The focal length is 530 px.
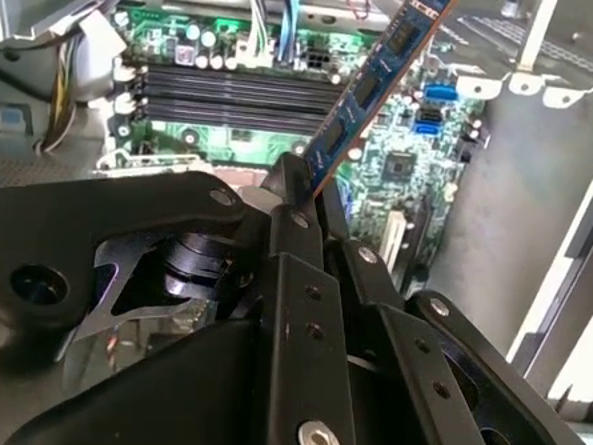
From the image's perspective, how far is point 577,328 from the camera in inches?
9.84

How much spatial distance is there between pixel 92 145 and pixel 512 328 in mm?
289

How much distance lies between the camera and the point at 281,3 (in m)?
0.31

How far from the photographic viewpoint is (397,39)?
135 millimetres

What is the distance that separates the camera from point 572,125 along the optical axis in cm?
27.0

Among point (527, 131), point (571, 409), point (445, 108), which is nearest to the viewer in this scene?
point (527, 131)

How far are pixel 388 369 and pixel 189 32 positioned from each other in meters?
0.27

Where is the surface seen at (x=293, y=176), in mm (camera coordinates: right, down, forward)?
(-1, -13, 143)

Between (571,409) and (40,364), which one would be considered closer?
(40,364)

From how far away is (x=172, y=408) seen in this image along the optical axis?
2.63 inches

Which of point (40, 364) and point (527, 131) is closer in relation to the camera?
point (40, 364)

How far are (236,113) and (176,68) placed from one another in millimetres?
47

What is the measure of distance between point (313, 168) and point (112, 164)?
0.746ft

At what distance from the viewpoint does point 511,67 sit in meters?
0.20

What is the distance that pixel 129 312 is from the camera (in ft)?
0.32

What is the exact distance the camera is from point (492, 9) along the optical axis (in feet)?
1.09

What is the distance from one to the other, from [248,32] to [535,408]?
0.28 meters

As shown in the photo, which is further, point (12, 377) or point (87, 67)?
point (87, 67)

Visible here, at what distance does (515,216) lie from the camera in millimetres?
317

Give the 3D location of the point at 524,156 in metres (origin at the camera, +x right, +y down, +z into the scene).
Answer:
(0.133, -0.039, 0.310)

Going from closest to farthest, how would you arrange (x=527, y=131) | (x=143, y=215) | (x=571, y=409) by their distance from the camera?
(x=143, y=215) → (x=527, y=131) → (x=571, y=409)

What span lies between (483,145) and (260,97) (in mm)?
152

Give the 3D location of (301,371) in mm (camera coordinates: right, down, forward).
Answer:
(1, 20, 73)
